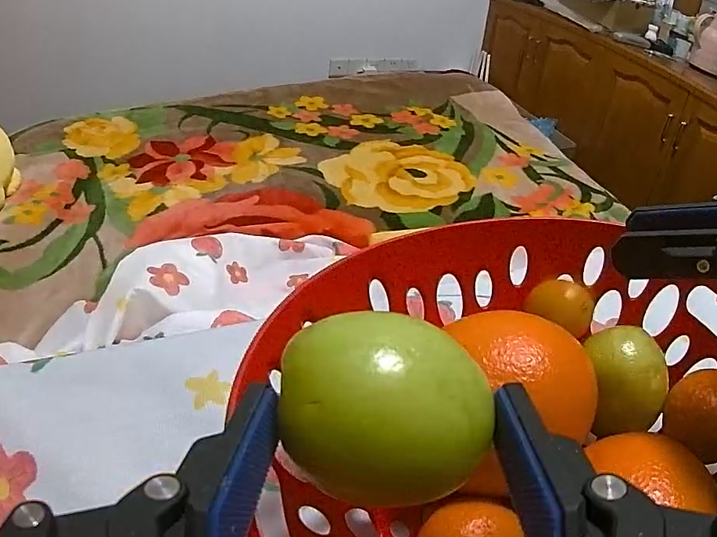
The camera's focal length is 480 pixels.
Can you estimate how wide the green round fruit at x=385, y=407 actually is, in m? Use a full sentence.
Measured across, the green round fruit at x=385, y=407 comes to 0.052 m.
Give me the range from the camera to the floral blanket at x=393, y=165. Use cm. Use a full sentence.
The estimated depth of the floral blanket at x=393, y=165 from the camera is 100.8 cm.
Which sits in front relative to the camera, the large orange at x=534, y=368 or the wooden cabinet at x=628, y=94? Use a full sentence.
Of the wooden cabinet at x=628, y=94 and the large orange at x=534, y=368, the one nearer the lens is the large orange.
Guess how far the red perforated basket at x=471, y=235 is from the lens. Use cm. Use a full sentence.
The z-distance from the camera to the red perforated basket at x=471, y=235 is 22.8 cm.
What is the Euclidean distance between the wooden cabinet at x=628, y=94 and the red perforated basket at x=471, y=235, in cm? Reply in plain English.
Straight-line distance, the wooden cabinet at x=628, y=94 to the red perforated basket at x=471, y=235: 156.3 cm.
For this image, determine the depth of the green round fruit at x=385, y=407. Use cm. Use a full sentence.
The camera is separated from the green round fruit at x=385, y=407 by 10.2 cm.
